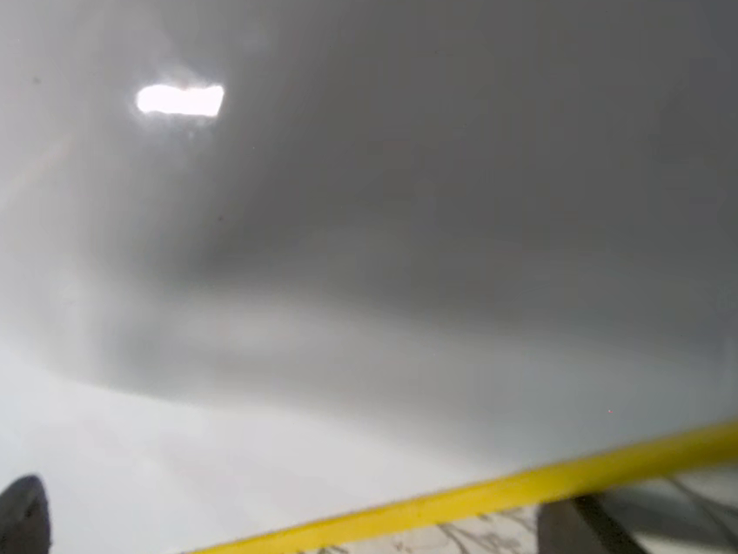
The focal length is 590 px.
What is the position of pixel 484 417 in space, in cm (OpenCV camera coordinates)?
(1.7, 1.9, 9.7)

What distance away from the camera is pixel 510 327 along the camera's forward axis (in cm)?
8.5

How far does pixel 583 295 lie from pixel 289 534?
8.4cm

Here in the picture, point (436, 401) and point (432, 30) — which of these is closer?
point (432, 30)

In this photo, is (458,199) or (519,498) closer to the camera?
(458,199)

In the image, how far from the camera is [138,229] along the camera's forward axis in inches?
3.44

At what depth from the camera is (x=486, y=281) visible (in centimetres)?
8.1

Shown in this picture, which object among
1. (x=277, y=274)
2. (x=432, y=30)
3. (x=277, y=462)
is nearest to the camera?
(x=432, y=30)

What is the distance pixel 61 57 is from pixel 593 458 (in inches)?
3.68

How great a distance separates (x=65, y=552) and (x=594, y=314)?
0.159 m

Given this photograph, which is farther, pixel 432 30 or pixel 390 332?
pixel 390 332

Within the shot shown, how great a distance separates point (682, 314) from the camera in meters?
0.079

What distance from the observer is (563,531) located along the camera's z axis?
9.3cm

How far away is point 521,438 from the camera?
9.8 centimetres

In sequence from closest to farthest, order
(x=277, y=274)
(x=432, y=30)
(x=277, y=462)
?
(x=432, y=30)
(x=277, y=274)
(x=277, y=462)

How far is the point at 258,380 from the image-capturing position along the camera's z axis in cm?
10.4

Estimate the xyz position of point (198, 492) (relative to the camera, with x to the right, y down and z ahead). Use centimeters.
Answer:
(-3.8, 4.2, 13.1)

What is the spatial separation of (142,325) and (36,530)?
0.033 m

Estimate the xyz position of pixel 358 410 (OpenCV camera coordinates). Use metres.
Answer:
(-0.003, 0.020, 0.103)

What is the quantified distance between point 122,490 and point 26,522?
5.0 cm

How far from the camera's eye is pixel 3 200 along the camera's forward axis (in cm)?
8.8

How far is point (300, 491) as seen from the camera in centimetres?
12.1
